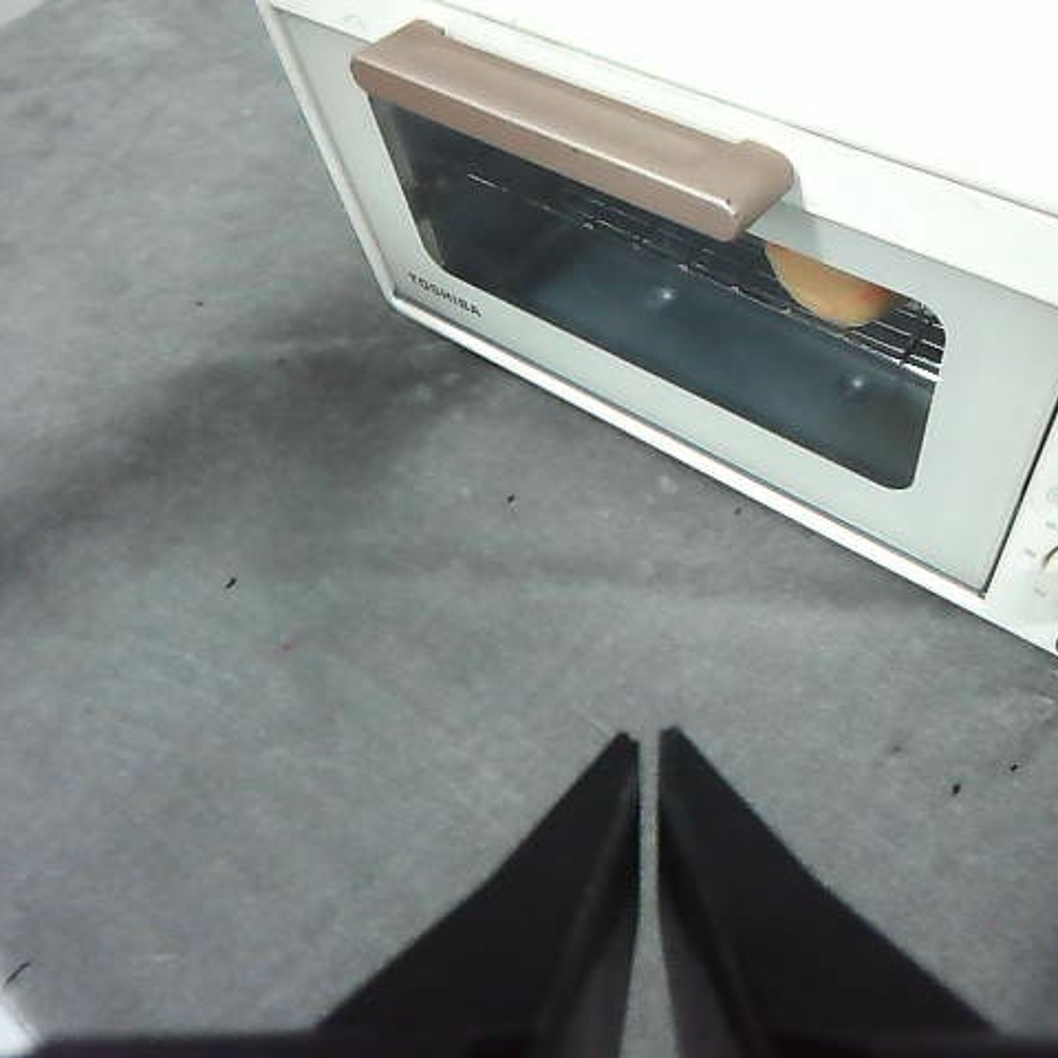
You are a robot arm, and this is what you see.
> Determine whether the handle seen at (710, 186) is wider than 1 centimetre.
Yes
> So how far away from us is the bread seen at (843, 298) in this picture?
Around 31.8 centimetres.
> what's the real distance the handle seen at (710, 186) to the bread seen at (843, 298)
8.9 centimetres or so.
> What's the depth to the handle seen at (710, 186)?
Depth: 24.3 centimetres.
